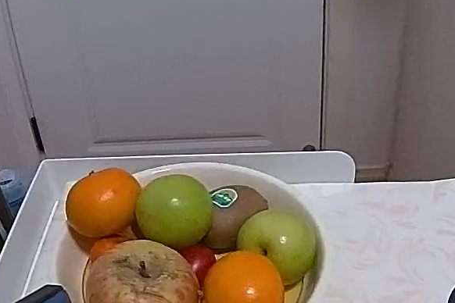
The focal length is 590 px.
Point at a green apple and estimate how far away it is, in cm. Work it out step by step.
Position in the image: (277, 234)
Opposite edges: (250, 218), (312, 264)
Span in the image = √((312 - 250)² + (264 - 218)²) = 77 px
Physical span ≈ 5.3 cm
Depth = focal length × physical span / span in the image = 590 × 5.3 / 77 = 40.6 cm
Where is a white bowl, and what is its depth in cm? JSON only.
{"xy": [69, 244], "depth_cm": 41.6}
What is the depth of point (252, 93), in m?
1.46
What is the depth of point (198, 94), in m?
1.46
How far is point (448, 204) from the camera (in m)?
0.49
